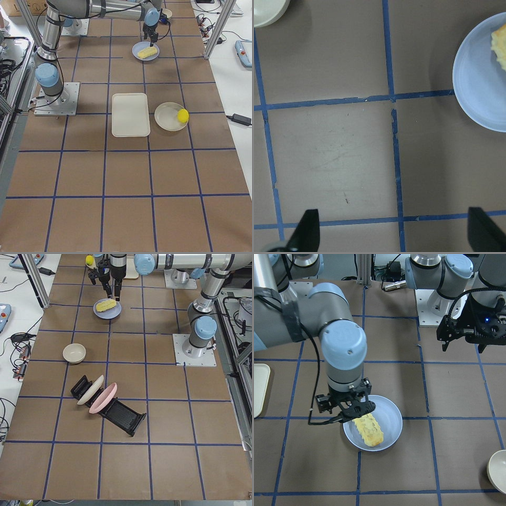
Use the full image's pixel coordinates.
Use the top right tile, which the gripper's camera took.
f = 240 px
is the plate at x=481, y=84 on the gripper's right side Yep
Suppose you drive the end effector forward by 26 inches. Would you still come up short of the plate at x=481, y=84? Nope
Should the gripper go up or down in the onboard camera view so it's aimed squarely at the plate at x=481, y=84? up
